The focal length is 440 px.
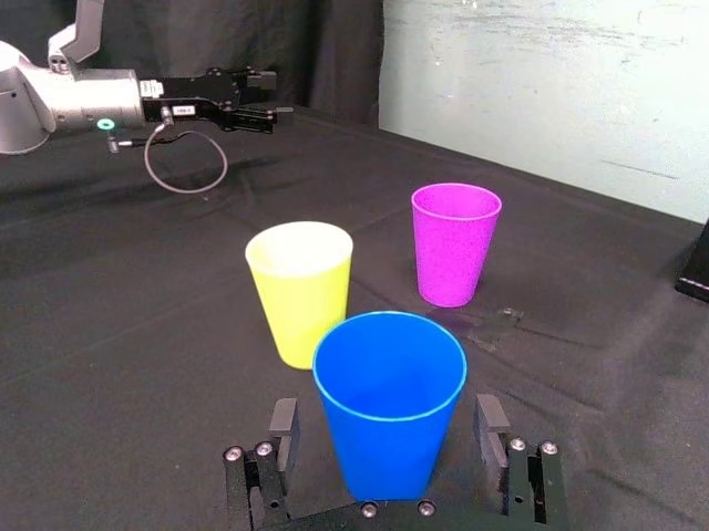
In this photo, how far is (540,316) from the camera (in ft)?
1.08

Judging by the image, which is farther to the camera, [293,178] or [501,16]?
[501,16]

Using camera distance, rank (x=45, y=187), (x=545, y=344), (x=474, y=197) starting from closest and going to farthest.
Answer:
(x=545, y=344) → (x=474, y=197) → (x=45, y=187)

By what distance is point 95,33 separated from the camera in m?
0.37

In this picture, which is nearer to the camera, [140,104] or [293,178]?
[140,104]

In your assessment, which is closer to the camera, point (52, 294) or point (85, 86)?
point (52, 294)

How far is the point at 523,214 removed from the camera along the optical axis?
473mm

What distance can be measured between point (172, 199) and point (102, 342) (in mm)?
253

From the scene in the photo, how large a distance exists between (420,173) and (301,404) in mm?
399

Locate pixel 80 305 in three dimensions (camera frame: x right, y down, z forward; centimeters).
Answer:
(-22.5, 2.7, 35.0)

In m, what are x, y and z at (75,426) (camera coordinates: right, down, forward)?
(-0.166, 0.090, 0.253)

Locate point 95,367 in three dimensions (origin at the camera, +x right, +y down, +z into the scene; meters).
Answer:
(-0.178, 0.065, 0.293)

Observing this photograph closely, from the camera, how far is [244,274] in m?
0.39

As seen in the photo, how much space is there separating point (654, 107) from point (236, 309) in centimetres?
68.8

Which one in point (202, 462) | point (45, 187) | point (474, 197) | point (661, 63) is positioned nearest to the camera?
point (202, 462)

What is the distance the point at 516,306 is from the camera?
13.35 inches

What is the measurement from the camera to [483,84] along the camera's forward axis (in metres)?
0.87

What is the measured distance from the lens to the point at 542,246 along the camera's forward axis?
416 mm

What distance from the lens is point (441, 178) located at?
560 millimetres

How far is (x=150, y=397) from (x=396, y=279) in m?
0.20

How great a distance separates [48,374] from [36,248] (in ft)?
0.67

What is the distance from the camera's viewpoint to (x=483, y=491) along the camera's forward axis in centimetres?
21.6

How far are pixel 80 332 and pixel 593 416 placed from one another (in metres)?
0.35
